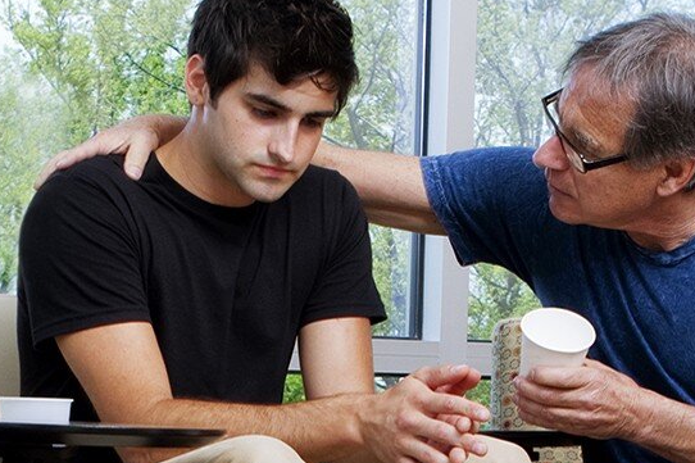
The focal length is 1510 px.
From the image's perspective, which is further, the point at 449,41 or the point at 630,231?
the point at 449,41

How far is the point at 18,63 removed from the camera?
3588 millimetres

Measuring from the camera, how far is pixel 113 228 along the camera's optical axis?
2.48 metres

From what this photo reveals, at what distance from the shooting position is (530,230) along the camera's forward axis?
2.86m

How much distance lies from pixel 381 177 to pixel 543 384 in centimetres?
71

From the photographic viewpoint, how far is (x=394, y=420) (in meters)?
2.22

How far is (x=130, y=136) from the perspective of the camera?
2.63 m

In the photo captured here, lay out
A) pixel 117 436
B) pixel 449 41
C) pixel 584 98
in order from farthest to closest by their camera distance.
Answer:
pixel 449 41
pixel 584 98
pixel 117 436

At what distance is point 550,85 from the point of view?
426cm

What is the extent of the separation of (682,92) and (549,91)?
1600 millimetres

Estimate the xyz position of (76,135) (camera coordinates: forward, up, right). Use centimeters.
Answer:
(366, 23, -66)

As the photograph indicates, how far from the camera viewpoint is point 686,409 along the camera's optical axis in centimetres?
253

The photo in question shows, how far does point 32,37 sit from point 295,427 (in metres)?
1.65

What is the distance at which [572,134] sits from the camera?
8.77 feet

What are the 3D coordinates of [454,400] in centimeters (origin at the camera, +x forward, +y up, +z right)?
(218, -24, 15)

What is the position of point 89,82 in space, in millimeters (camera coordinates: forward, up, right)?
(3681, 366, -636)

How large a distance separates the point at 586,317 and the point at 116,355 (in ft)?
2.98

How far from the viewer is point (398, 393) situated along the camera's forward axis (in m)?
2.24

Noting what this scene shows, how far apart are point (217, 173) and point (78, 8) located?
1.24 m

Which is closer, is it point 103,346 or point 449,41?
point 103,346

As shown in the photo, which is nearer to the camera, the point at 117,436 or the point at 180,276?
the point at 117,436

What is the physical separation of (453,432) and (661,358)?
0.68m

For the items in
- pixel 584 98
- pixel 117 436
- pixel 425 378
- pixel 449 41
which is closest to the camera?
pixel 117 436
